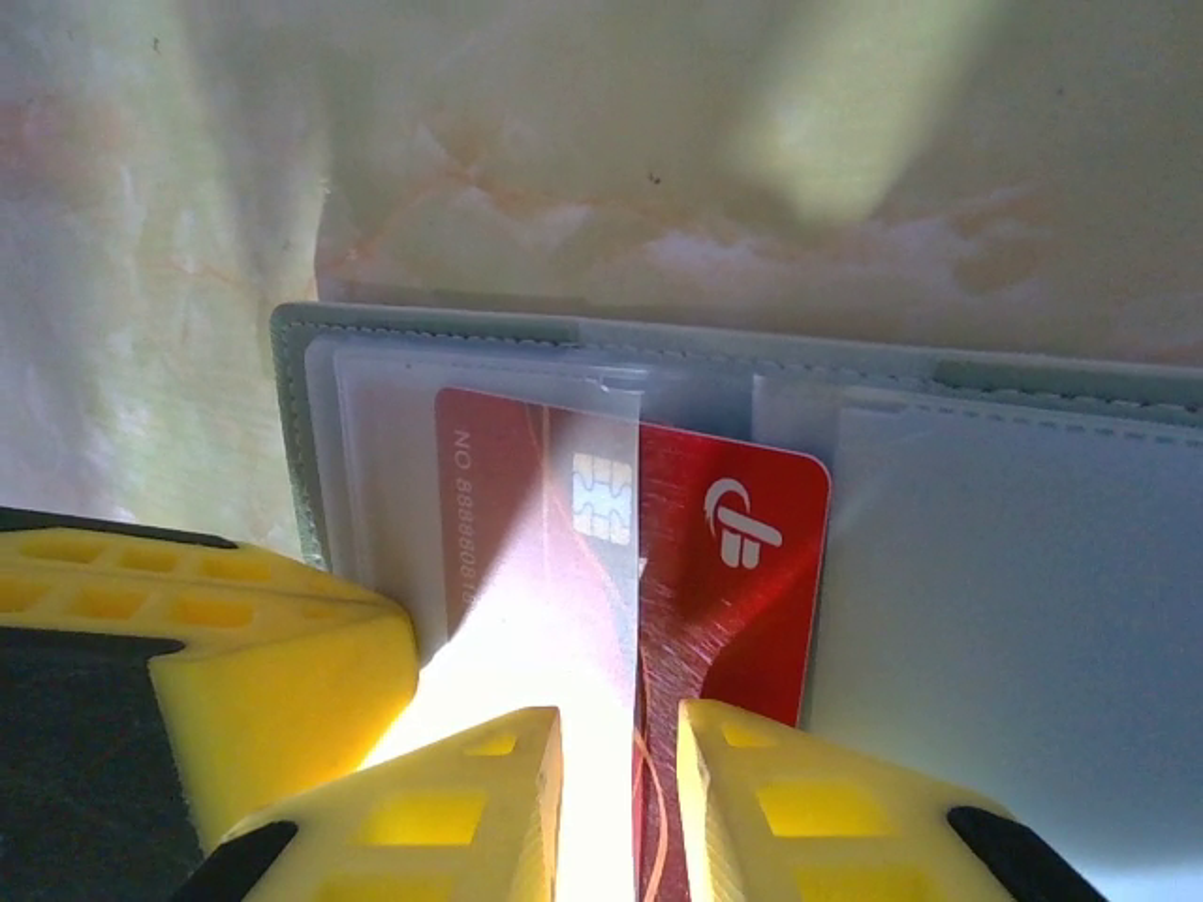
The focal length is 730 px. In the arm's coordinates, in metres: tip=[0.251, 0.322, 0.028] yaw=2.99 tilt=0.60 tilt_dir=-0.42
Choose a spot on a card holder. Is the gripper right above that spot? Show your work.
Card holder: at (1008, 634)
Going straight down, the gripper lands at: (646, 711)
Offset right in the image ≈ 0.040 m
Offset up in the image ≈ 0.021 m
Image right, in the arm's axes = (cos(yaw), sin(yaw)) = (cos(2.99), sin(2.99)) = (-0.989, 0.151)
Image up, in the arm's axes = (-sin(yaw), cos(yaw)) = (-0.151, -0.989)
Move = offset right * image right + offset up * image up = 0.040 * (-0.989, 0.151) + 0.021 * (-0.151, -0.989) = (-0.043, -0.015) m
Target = tip + move = (0.251, 0.322) + (-0.043, -0.015) = (0.208, 0.307) m
Length of the move = sqrt((-0.043)^2 + (-0.015)^2) = 0.046 m
Lined up (within 0.02 m)? 0.046 >= 0.02, so no
